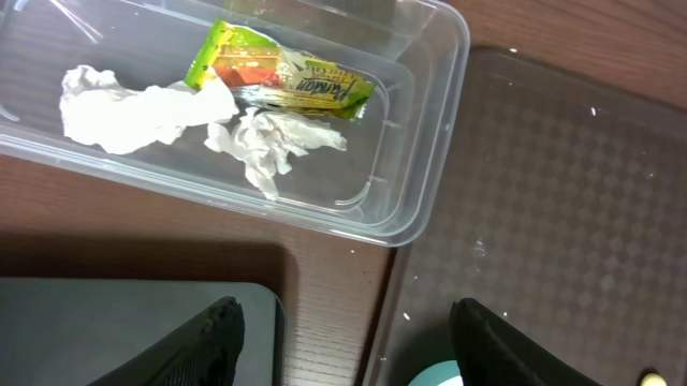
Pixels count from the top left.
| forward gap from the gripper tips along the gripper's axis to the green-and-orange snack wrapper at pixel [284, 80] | 0.196 m |
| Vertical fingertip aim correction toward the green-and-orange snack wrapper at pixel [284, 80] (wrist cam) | up |
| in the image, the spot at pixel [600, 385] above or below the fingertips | below |
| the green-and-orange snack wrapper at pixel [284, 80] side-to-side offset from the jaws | left by 0.045 m |
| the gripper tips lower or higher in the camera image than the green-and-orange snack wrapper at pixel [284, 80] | lower |
